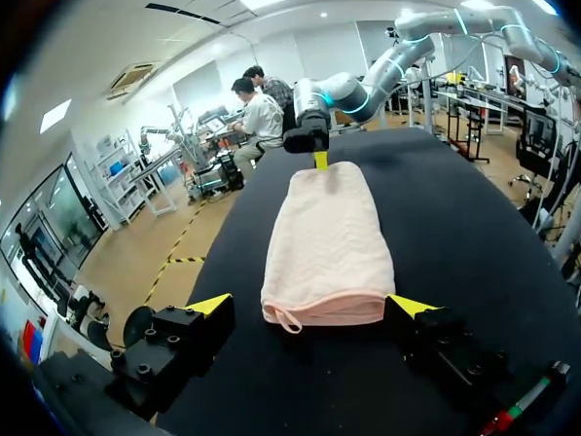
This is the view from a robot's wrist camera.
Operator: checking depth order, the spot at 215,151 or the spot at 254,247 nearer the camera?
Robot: the spot at 254,247
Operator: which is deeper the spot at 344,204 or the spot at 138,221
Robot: the spot at 138,221
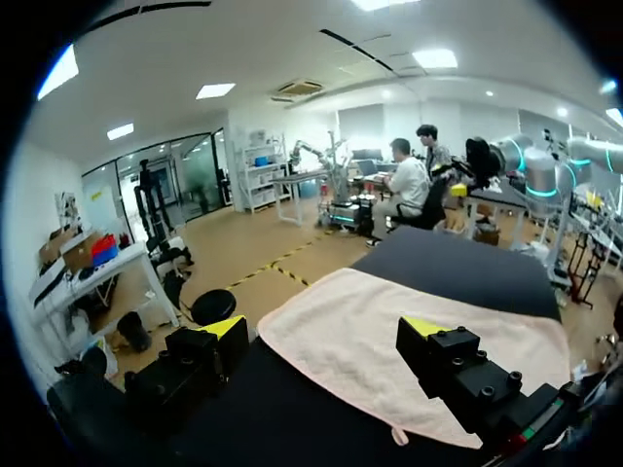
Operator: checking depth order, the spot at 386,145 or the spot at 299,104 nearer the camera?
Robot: the spot at 299,104
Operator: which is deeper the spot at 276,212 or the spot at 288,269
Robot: the spot at 276,212
